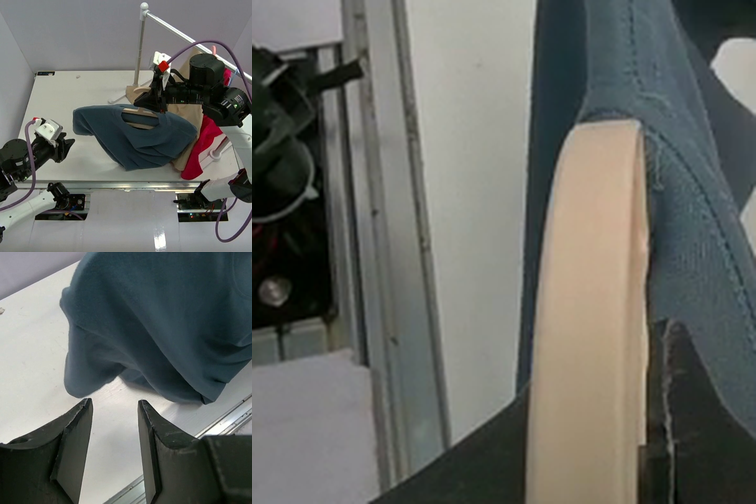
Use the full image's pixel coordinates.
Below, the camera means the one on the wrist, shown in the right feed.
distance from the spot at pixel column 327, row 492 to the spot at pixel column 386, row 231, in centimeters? roughly 17.3 cm
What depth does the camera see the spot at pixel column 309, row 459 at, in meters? roughly 0.623 m
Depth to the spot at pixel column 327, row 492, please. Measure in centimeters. roughly 61.3 cm
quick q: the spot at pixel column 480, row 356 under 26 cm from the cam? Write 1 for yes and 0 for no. 0
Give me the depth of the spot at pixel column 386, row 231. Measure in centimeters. roughly 68.7 cm
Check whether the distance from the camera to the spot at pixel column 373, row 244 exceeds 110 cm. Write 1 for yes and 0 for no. 0
